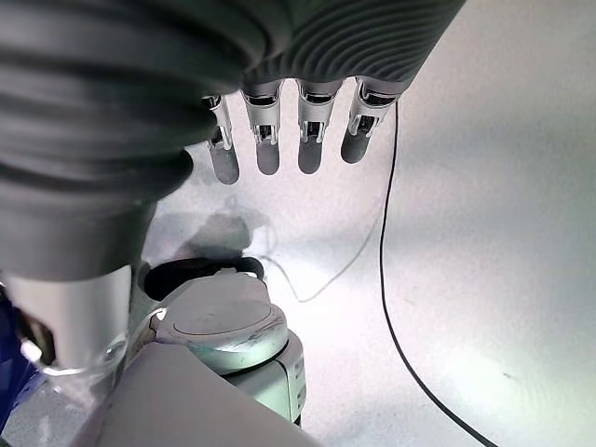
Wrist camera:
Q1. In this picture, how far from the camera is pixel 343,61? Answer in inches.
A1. 3.1 in, roughly.

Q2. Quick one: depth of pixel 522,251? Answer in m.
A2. Maybe 0.614 m.

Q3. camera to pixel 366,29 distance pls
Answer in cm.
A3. It's roughly 6.8 cm from the lens.

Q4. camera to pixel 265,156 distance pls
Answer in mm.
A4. Estimated at 185 mm.

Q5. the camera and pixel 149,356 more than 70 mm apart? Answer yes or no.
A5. Yes

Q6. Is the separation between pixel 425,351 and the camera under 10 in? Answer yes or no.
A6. No

